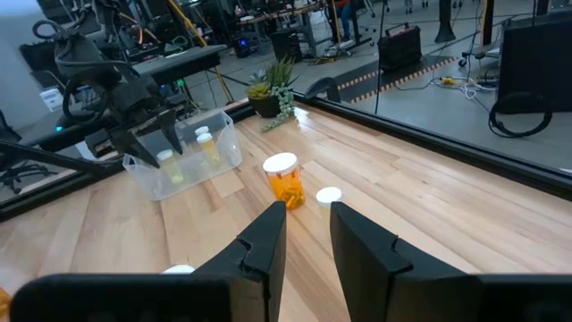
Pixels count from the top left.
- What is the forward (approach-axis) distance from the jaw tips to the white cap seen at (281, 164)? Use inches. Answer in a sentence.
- Only counting the approach direction, the white cap seen at (281, 164) is forward of the fingertip plane by 10.1 in.
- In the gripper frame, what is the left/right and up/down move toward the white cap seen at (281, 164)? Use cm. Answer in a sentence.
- Move the gripper 1.6 cm to the left and 7.7 cm down.
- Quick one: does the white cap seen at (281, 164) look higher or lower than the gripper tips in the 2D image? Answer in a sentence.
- The white cap seen at (281, 164) is higher in the 2D image.
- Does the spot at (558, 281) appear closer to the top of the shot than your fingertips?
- No.
